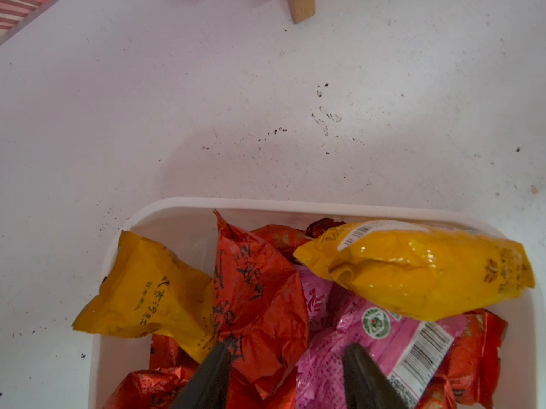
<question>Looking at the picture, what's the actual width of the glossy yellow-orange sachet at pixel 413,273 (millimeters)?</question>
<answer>36 millimeters</answer>
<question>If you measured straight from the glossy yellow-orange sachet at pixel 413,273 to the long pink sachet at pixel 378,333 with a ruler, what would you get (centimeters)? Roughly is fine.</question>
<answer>4 centimeters</answer>
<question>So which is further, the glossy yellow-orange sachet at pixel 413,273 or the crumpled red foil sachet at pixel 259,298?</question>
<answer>The crumpled red foil sachet</answer>
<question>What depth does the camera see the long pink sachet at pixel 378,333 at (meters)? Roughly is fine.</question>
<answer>0.13 meters</answer>
